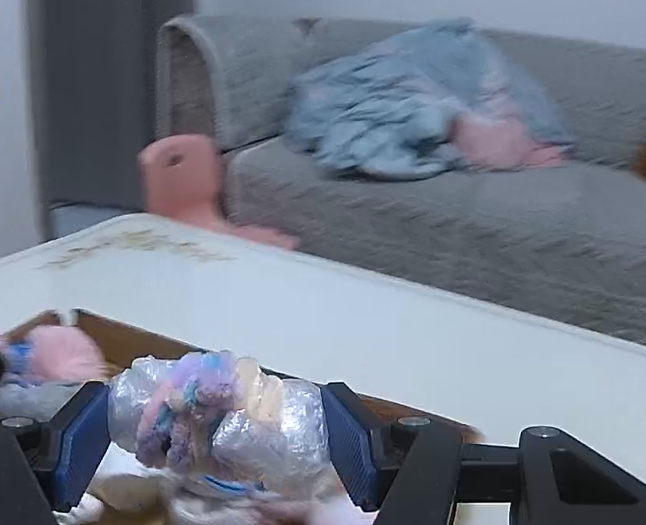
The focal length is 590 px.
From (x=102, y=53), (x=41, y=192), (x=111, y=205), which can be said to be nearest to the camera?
(x=41, y=192)

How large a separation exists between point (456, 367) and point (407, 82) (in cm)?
115.6

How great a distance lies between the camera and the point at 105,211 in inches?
92.89

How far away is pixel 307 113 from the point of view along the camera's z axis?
59.68 inches

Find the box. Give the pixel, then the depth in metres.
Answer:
(109, 327), 0.408 metres

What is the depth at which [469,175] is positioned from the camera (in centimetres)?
136.1

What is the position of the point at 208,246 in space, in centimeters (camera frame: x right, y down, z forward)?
(-13.5, -1.9, 69.1)

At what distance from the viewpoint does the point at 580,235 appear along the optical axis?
1.134m

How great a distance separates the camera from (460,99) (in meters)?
1.505

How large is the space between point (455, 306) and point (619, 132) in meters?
1.237

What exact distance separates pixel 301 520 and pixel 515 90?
1.540m

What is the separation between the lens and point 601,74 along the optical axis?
150.7 cm

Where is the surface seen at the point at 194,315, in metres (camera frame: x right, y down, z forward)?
(-0.117, 0.049, 0.533)

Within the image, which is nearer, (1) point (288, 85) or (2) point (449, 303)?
(2) point (449, 303)

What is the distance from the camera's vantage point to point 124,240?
691 mm

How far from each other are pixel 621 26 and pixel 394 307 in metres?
1.474

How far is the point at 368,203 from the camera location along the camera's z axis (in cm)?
130.8

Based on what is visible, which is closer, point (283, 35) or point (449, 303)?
point (449, 303)
